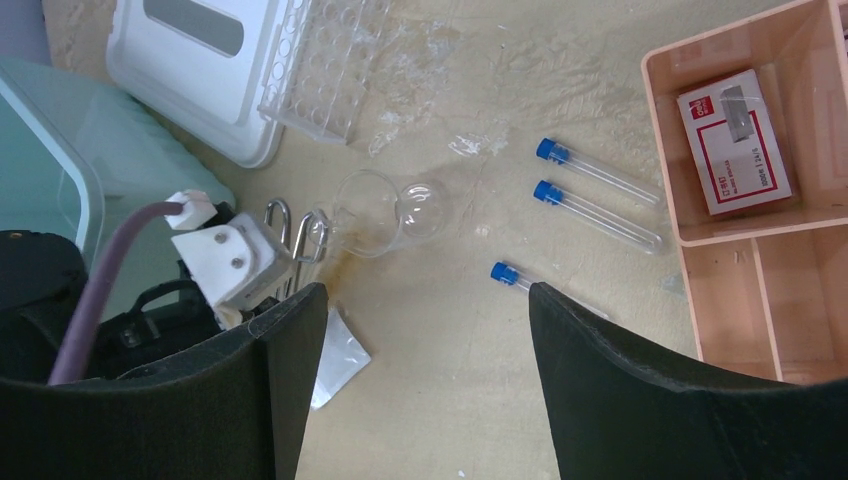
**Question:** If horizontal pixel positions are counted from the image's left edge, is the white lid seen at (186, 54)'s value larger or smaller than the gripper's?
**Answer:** smaller

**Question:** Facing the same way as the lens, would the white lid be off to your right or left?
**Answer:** left

